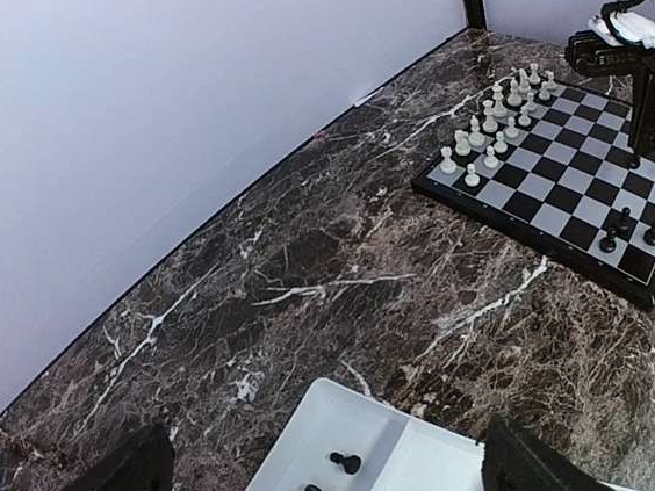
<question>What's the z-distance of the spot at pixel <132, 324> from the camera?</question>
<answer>45.6 centimeters.</answer>
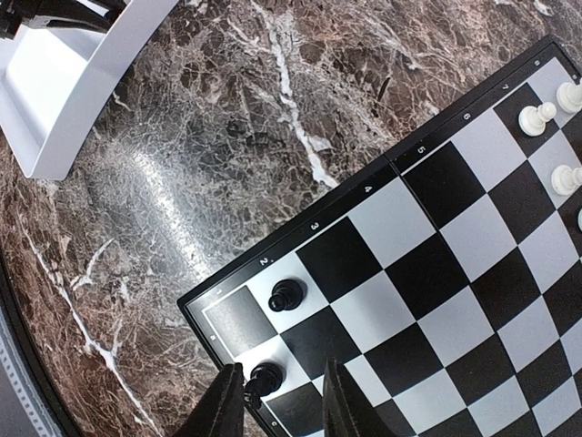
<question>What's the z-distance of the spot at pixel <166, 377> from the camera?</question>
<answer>19.4 centimeters.</answer>
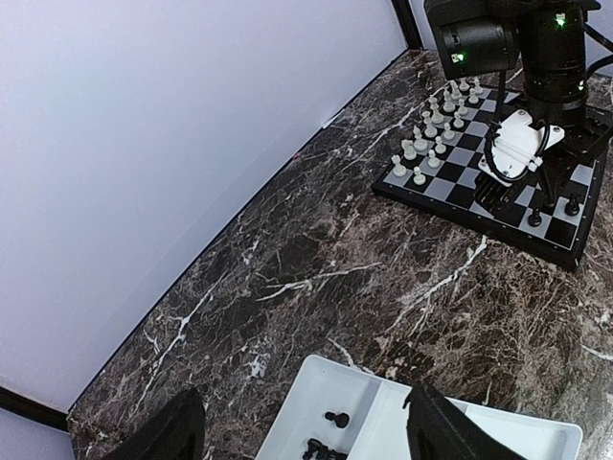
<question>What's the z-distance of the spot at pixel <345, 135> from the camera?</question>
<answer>56.7 centimeters.</answer>
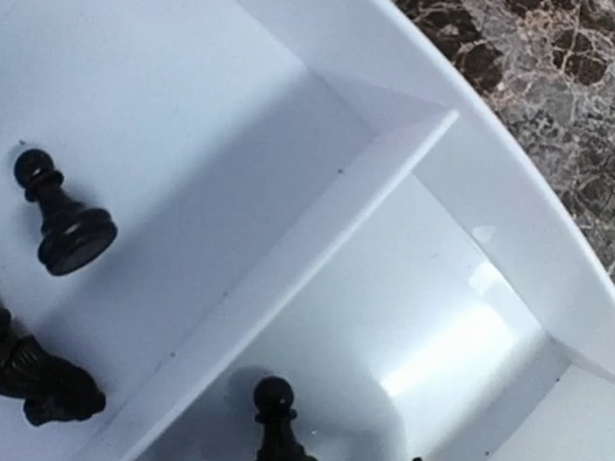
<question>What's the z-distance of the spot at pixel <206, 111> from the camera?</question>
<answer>8.7 centimeters.</answer>
